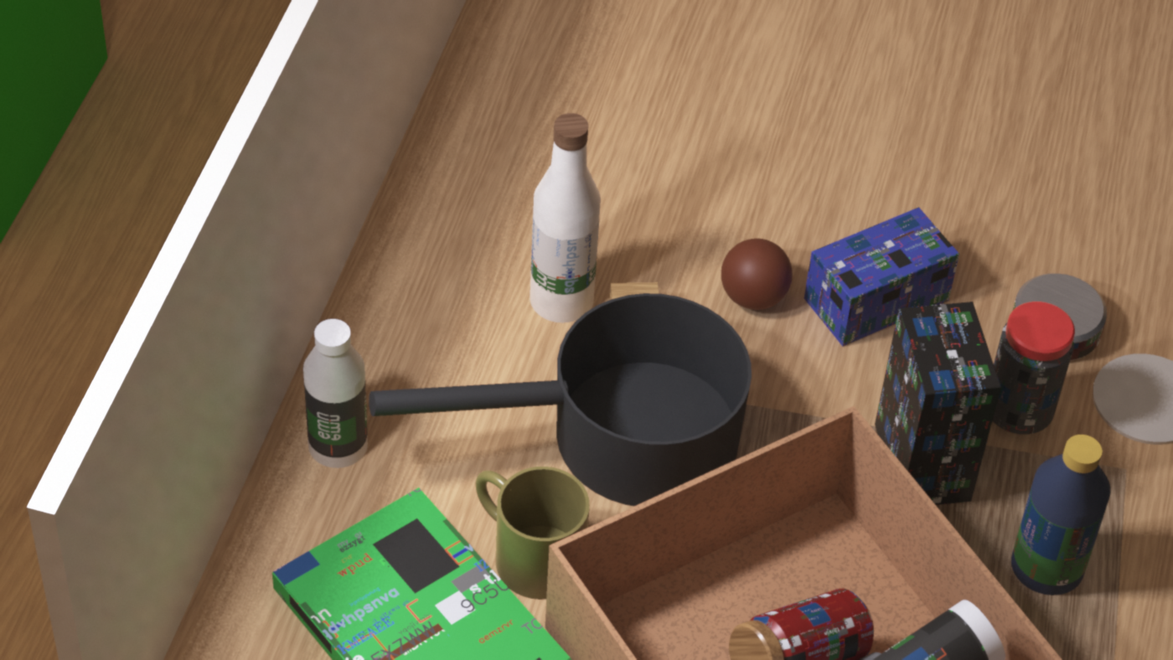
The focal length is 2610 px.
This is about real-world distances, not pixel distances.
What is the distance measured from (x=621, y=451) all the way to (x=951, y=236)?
46.9 cm

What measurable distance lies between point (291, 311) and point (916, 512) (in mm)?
577

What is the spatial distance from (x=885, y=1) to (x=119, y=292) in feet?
4.495

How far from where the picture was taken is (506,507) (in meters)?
2.223

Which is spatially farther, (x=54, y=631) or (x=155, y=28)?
(x=155, y=28)

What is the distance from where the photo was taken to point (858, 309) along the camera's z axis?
2.389 m

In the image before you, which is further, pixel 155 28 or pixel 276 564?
pixel 155 28

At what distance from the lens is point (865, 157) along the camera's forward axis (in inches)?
101.64

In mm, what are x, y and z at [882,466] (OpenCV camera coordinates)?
(250, 115, 2208)

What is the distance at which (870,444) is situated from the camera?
7.262ft

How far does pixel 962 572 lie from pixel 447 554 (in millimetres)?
434

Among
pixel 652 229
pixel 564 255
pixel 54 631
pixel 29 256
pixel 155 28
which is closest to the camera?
pixel 54 631

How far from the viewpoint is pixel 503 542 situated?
2.193 metres

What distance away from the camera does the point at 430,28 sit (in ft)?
8.446

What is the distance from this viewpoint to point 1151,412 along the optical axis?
2383 mm

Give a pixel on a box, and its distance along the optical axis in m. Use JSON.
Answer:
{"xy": [938, 399], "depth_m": 2.188}

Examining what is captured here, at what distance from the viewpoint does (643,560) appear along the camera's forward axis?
2208 millimetres

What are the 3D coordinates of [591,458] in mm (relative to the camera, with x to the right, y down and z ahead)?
(4, 112, 2269)
